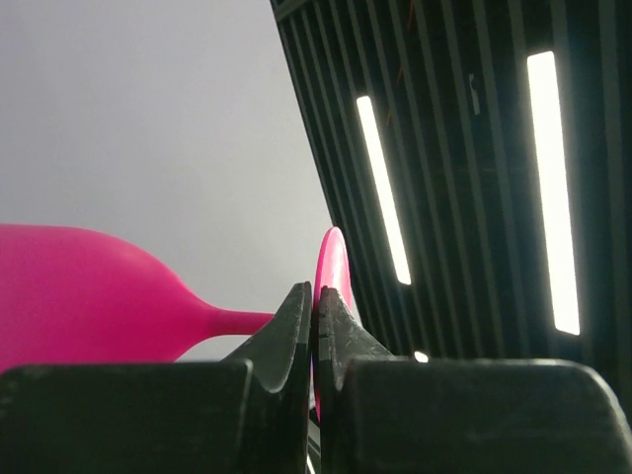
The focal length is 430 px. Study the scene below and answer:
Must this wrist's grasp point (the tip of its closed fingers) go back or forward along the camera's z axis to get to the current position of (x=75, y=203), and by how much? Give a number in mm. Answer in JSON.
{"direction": "forward", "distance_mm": 544}

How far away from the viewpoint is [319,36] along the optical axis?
8.216 ft

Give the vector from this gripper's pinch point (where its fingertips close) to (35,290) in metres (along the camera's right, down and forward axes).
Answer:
(-0.101, 0.001, 0.006)

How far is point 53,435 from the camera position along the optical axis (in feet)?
0.100

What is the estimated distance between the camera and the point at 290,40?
8.957 ft

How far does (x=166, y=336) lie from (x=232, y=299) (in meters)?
0.716

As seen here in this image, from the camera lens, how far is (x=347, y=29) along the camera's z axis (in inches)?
90.30

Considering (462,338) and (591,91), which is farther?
(462,338)

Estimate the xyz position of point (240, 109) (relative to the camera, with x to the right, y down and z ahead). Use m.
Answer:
(-0.145, -0.246, 0.821)

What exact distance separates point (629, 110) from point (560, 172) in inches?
12.11

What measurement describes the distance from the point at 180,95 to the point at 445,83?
1.561 m

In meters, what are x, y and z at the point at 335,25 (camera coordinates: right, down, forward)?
(0.106, -1.173, 2.351)

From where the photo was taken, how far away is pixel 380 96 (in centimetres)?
231.0

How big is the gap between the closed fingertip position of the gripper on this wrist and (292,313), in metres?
0.041

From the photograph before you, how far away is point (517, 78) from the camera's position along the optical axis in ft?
5.562

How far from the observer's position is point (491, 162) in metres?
1.971

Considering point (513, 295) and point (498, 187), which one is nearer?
point (498, 187)

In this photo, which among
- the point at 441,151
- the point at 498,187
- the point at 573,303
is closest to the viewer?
the point at 573,303

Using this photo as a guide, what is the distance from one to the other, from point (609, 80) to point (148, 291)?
5.734ft

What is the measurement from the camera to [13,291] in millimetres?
154

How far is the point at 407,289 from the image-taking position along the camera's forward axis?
286.7cm

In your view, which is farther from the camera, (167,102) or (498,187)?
(498,187)

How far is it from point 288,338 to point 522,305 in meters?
2.324

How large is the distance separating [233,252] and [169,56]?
37.2 centimetres

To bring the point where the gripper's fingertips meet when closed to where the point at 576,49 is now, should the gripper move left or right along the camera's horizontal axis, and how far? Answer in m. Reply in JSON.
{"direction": "right", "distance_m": 0.930}

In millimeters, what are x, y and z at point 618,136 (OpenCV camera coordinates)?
(1064, -353, 1475)

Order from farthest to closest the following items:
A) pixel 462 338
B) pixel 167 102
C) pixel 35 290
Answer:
pixel 462 338 > pixel 167 102 > pixel 35 290
